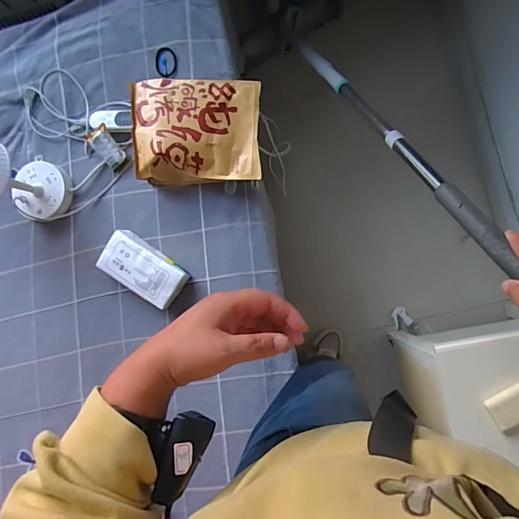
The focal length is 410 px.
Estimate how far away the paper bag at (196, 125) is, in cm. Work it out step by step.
Endpoints: (132, 129), (258, 129)
Actual size ≈ 26.2 cm
Apparent size = 258 - 132 = 126 px
Depth = focal length * actual size / apparent size = 410 * 26.2 / 126 = 85.3 cm
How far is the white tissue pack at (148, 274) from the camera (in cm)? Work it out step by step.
Endpoints: (106, 243), (179, 293)
Actual size ≈ 18.7 cm
Apparent size = sqrt((179 - 106)^2 + (293 - 243)^2) = 88 px
Depth = focal length * actual size / apparent size = 410 * 18.7 / 88 = 87.1 cm
